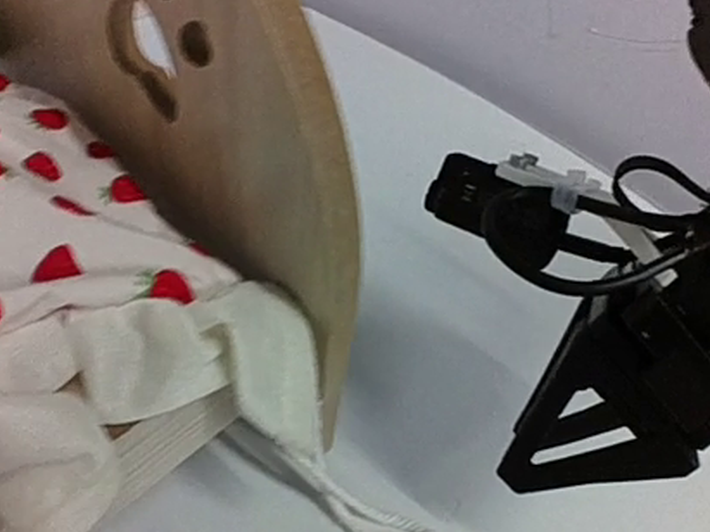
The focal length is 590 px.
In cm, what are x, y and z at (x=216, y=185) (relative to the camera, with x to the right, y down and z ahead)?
(-4.3, -2.5, 18.0)

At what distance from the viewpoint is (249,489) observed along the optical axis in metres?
0.27

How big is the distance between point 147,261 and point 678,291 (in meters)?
0.17

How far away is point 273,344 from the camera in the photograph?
174mm

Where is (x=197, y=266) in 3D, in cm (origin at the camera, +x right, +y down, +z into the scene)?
(-4.5, 0.0, 16.6)

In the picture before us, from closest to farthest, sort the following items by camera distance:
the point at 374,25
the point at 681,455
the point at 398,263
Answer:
1. the point at 681,455
2. the point at 398,263
3. the point at 374,25

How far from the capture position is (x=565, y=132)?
580 mm

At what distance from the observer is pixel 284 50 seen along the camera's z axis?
0.13 meters

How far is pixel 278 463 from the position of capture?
0.918ft

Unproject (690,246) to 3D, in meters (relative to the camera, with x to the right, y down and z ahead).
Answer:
(0.108, -0.008, 0.169)

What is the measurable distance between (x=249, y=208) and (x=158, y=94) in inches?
2.12

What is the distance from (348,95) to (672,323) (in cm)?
42.9

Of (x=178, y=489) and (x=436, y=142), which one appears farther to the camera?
(x=436, y=142)

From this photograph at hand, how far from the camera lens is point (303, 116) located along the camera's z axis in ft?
0.45

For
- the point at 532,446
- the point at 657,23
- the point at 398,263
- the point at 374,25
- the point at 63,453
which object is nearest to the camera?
the point at 63,453

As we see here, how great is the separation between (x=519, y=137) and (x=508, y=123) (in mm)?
23

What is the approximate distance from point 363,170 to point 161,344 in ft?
1.08

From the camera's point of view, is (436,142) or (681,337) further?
(436,142)

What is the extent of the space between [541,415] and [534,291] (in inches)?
8.10

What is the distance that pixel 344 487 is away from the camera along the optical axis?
277 millimetres

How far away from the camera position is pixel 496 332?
36.5 cm

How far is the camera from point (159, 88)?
0.18 m

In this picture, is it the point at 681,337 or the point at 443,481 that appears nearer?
the point at 681,337
